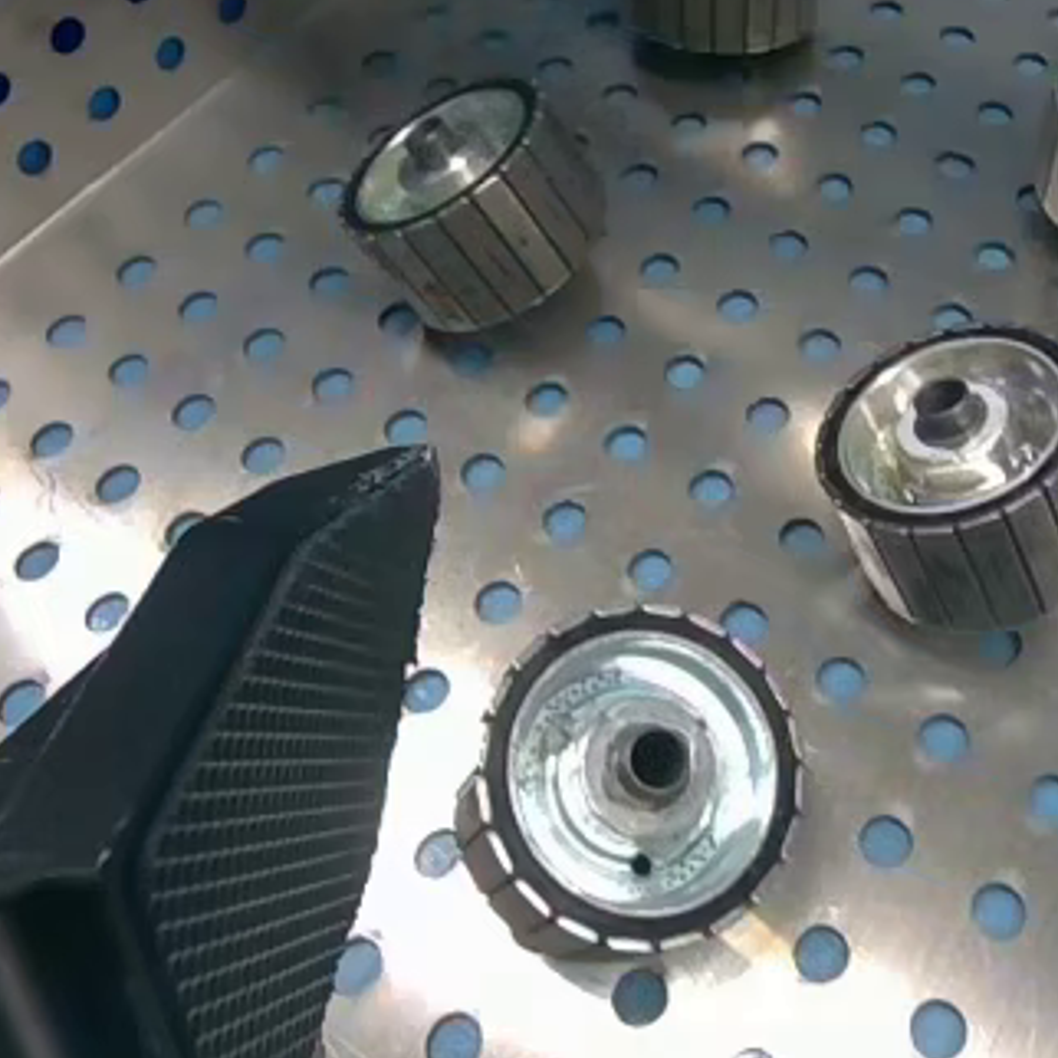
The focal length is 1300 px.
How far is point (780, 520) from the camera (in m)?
0.198
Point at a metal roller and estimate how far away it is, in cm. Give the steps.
Location: (964, 455)
Edge pixels: (913, 342), (1042, 612)
Span in pixels = √((1042 − 913)² + (612 − 342)²) = 299 px
Real span ≈ 4.2 cm
Distance = focal length × real span ÷ span in pixels = 1300 × 4.2 ÷ 299 = 18.3 cm
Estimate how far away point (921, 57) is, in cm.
26.2
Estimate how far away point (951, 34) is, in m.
0.268
